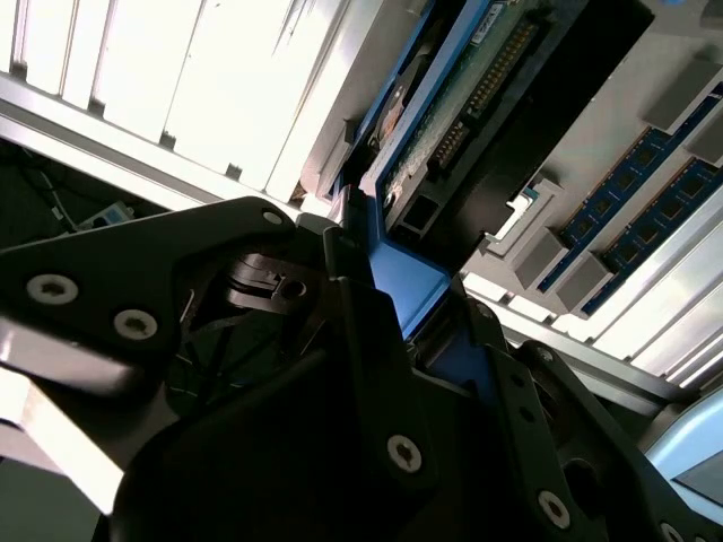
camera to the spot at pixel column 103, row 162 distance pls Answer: 25.8 cm
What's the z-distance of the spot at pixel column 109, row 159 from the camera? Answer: 26.1 cm
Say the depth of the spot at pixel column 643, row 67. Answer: 22.8 cm
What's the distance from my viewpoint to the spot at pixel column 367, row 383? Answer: 7.2 cm
